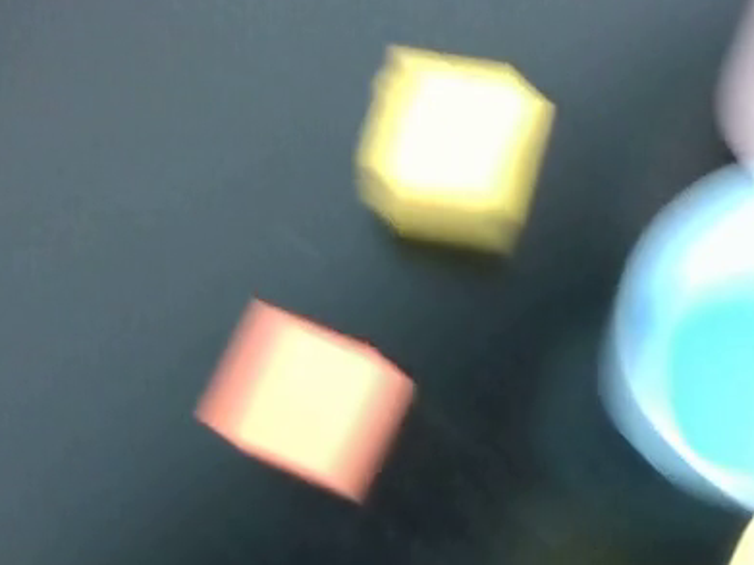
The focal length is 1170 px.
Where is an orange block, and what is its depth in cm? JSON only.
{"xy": [307, 398], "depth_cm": 29.8}
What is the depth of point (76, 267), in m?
0.35
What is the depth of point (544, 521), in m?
0.34
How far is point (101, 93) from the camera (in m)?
0.36
